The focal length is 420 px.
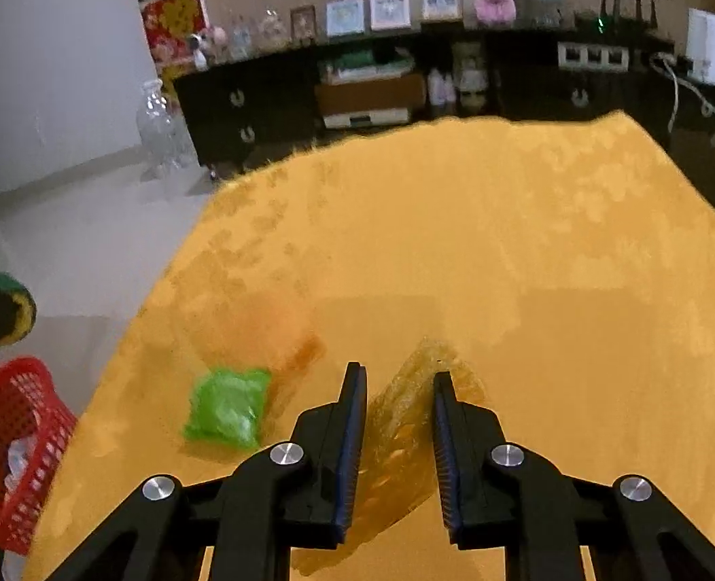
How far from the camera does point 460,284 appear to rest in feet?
1.009

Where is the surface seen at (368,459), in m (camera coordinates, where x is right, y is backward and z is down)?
(0.002, -0.111, 0.047)

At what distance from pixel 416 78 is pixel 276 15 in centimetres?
51.2

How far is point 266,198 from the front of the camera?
461mm

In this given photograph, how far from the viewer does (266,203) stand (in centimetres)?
45.5

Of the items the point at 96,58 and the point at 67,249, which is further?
the point at 96,58

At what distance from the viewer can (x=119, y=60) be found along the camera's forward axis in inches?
62.90

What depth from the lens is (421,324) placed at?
28.5cm

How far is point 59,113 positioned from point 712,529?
282.1 cm

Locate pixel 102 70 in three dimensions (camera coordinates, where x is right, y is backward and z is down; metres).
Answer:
(-1.340, -1.636, -1.093)

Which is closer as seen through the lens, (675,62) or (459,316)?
(459,316)

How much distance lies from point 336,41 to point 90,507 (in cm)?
124.5

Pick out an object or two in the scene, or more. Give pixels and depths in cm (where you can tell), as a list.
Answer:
- red basket (4, 454)
- yellow foam net (402, 440)
- green wrapper (228, 406): 23.2 cm
- orange net (272, 328)

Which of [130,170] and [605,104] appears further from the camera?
[130,170]

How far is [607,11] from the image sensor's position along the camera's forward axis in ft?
3.297

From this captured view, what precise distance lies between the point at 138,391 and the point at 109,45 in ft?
6.839

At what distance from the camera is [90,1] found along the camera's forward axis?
137.0cm

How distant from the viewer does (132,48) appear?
1550 mm
